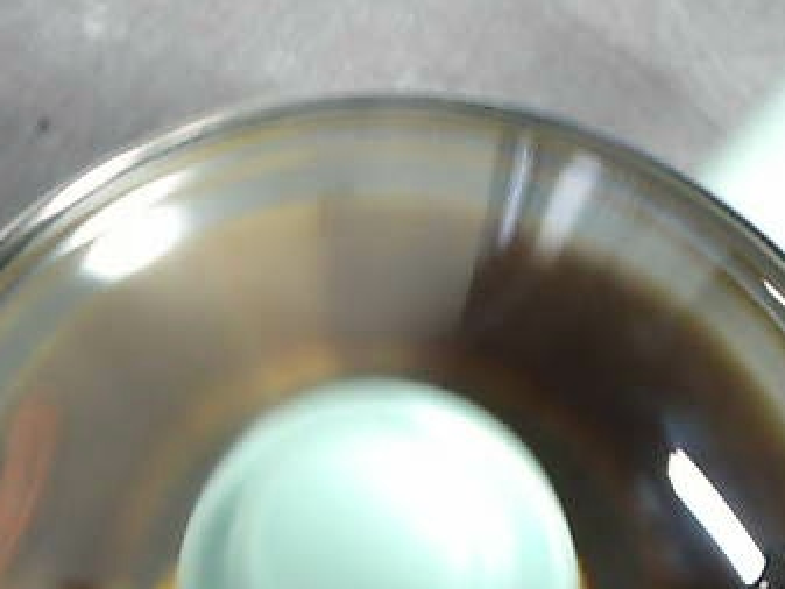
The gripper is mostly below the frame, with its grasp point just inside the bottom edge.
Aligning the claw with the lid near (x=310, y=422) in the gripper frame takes 8 mm to the left and 19 mm up.
